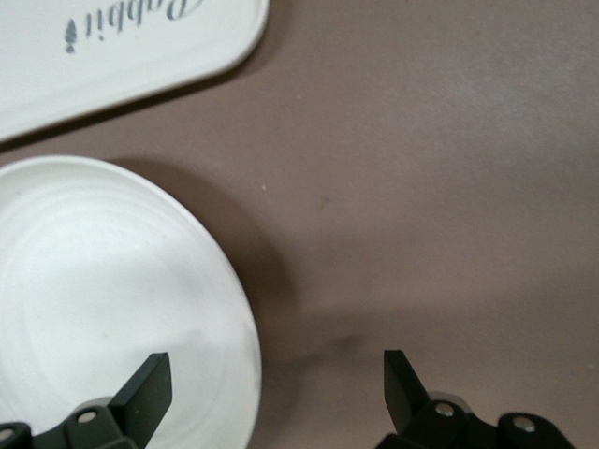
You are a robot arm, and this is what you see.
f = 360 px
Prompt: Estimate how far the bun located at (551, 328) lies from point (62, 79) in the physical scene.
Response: This photo doesn't show any bun.

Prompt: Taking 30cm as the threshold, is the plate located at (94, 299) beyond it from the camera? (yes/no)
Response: No

